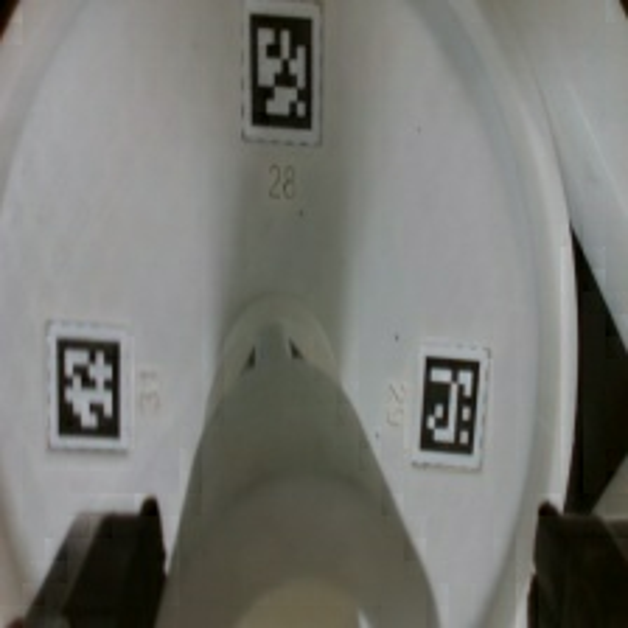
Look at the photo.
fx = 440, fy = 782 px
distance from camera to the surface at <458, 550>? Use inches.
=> 6.6 in
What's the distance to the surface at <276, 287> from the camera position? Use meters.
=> 0.151 m
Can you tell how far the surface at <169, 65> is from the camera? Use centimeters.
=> 14.0 cm
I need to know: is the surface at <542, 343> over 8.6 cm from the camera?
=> yep
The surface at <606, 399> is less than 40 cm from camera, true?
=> yep
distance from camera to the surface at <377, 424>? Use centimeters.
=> 16.0 cm
